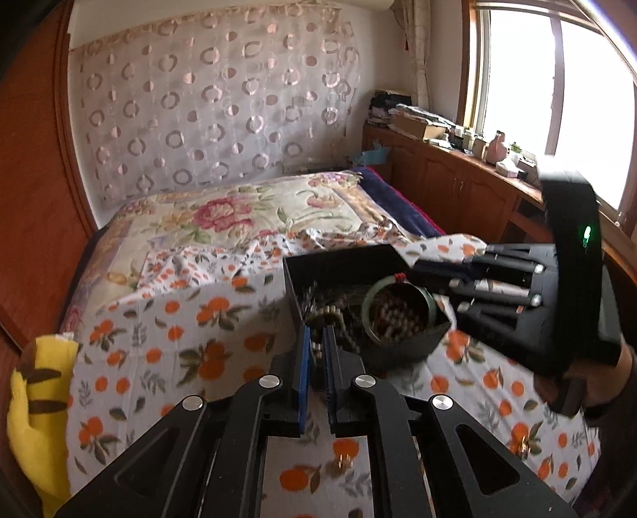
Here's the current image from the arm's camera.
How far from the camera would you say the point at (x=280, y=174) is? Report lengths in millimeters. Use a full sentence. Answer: In this image, the depth of the point at (x=280, y=174) is roughly 2043 mm.
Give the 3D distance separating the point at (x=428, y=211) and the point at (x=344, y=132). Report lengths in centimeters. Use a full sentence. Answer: A string stretched from the point at (x=428, y=211) to the point at (x=344, y=132) would measure 101.1 cm.
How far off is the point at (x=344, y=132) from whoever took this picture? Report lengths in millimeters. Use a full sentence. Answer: Seen from the camera, the point at (x=344, y=132) lies at a depth of 1963 mm.
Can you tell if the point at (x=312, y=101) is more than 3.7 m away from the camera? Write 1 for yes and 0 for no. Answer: 0
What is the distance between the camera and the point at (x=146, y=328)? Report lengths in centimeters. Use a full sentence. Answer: Along the camera's viewing axis, the point at (x=146, y=328) is 23.5 cm out.
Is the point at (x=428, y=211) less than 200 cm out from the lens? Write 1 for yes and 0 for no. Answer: 1
